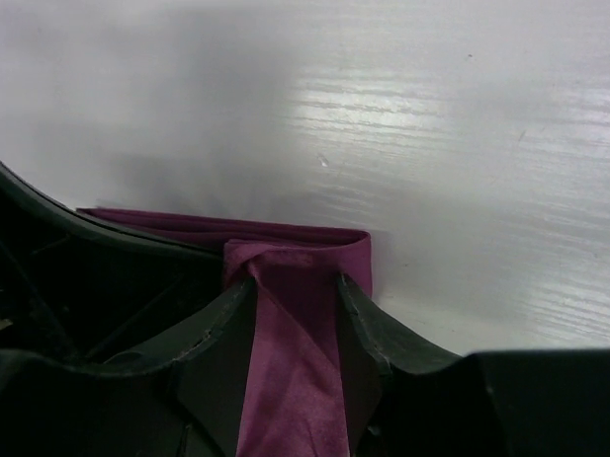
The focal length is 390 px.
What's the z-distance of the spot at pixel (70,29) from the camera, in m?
~0.20 m
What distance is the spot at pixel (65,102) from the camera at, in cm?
~22 cm
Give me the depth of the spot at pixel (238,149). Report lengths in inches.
~7 in
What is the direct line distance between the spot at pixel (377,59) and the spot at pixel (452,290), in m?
~0.10 m
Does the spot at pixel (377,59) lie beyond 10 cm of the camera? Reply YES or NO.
YES
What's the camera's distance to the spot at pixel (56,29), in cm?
~21 cm
